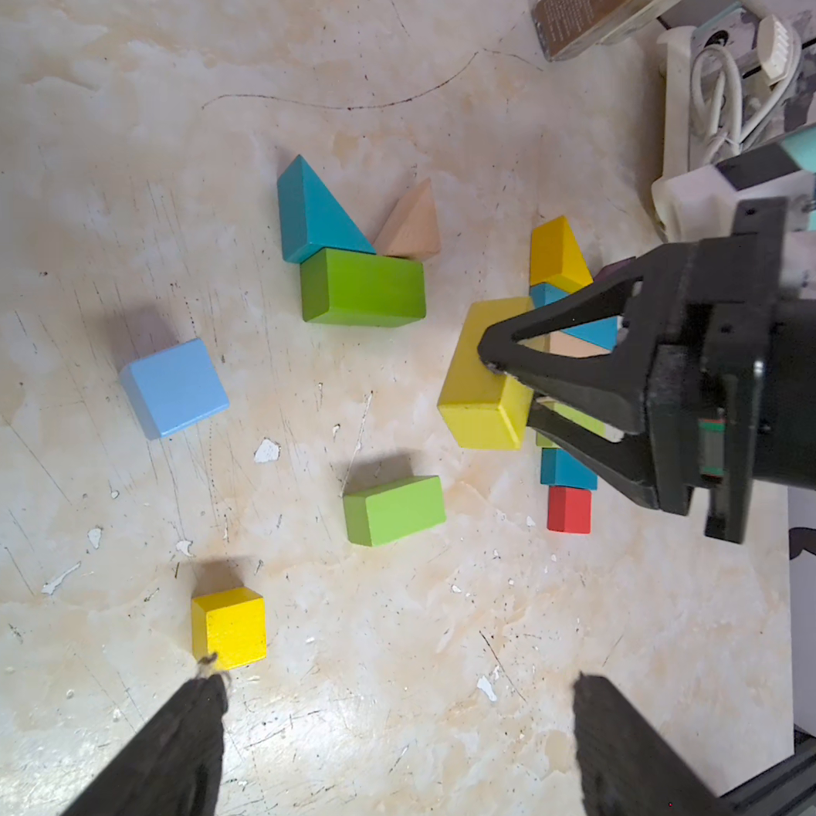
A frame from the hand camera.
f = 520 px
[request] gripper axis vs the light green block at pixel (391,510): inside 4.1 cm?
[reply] no
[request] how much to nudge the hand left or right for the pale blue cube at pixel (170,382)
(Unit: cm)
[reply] Taken left-right from the claw, the pale blue cube at pixel (170,382) is located 8.7 cm left.
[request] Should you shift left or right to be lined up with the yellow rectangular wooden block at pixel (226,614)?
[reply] With the gripper as reference, the yellow rectangular wooden block at pixel (226,614) sits to the left.
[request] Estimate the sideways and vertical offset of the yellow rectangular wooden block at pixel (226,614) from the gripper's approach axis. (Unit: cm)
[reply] In the gripper frame, pointing the fingers straight at the yellow rectangular wooden block at pixel (226,614) calls for a shift of 6.8 cm left and 8.0 cm down.
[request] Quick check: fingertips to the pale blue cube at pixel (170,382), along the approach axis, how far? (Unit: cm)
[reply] The axial distance from the jaws to the pale blue cube at pixel (170,382) is 12.7 cm.
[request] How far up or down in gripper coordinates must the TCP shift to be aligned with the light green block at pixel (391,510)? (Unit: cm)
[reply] In the tool frame, the vertical correction needed to align with the light green block at pixel (391,510) is 7.4 cm down.
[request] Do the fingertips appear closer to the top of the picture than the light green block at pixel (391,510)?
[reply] No.
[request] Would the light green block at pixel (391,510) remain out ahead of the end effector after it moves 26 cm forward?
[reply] no
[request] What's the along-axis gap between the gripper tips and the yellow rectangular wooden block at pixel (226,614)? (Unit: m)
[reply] The fingertips would draw level with the yellow rectangular wooden block at pixel (226,614) after a forward move of 0.097 m.
